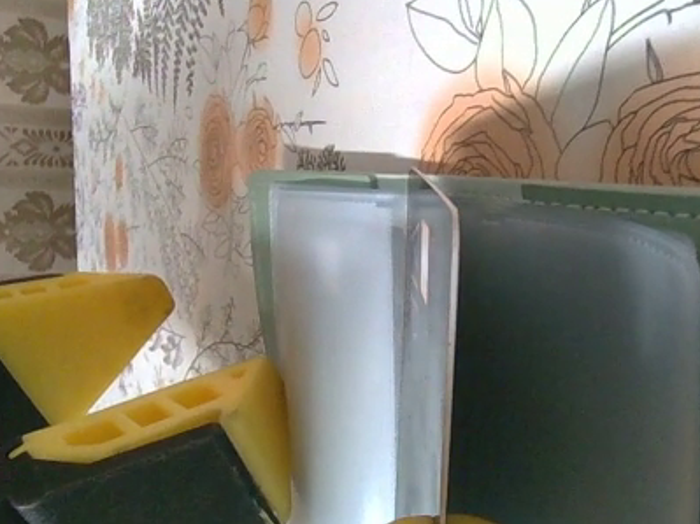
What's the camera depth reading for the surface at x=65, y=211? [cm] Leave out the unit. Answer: 62.7
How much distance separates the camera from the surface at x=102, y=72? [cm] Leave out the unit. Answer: 43.4
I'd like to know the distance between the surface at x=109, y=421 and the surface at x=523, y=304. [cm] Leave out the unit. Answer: 9.4
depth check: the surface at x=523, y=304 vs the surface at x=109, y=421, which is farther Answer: surface at x=109, y=421
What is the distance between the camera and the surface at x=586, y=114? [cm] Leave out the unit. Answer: 9.6
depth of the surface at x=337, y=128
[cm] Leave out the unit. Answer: 16.5
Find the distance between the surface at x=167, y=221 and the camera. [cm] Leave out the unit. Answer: 31.1
